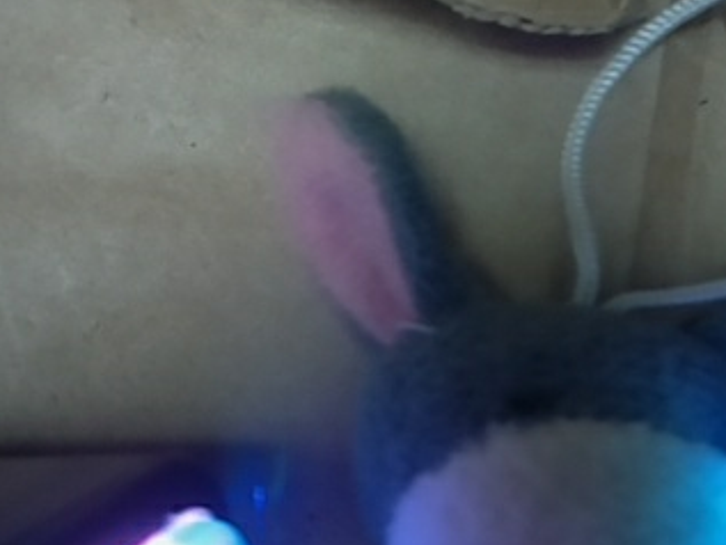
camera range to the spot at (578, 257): 73 mm.
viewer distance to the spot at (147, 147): 72 mm.
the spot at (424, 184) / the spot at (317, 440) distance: 26 mm.
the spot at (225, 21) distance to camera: 73 mm.
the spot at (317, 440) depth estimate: 72 mm.
